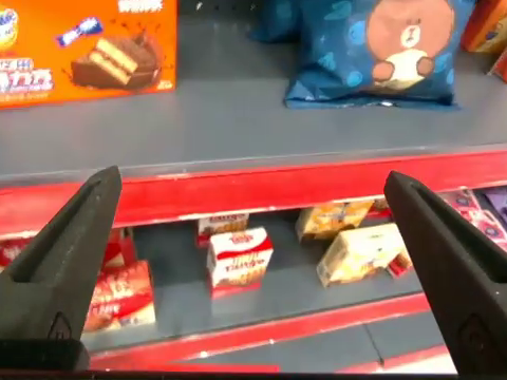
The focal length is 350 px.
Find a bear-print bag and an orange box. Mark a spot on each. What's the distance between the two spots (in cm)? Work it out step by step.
Bear-print bag: at (378, 43), depth ≈ 32.9 cm
Orange box: at (43, 51), depth ≈ 29.0 cm
Offset across the image ≈ 29.9 cm
Depth offset = 32.9 - 29.0 = 3.9 cm
Distance = sqrt(offset across the image^2 + depth offset^2) = sqrt(29.9^2 + 3.9^2) = 30.2 cm
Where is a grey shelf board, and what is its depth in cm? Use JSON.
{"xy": [219, 126], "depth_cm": 33.7}
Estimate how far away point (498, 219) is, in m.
0.88
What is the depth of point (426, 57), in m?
0.34
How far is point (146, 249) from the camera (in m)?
0.69
